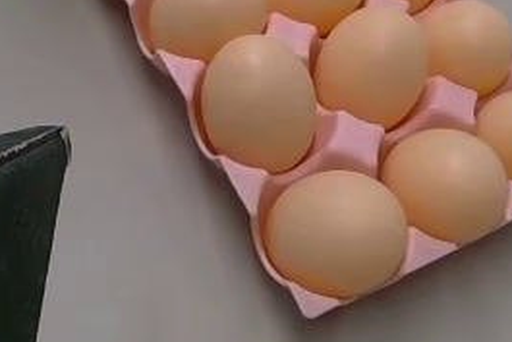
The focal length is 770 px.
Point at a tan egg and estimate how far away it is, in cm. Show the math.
Location: (335, 227)
Edge pixels: (274, 201), (400, 264)
Span in pixels = √((400 - 274)² + (264 - 201)²) = 141 px
Physical span ≈ 4.3 cm
Distance from the camera = focal length × physical span / span in pixels = 770 × 4.3 / 141 = 23.5 cm
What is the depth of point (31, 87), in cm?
28.5
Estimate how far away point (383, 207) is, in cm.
22.9
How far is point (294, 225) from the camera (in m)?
0.231
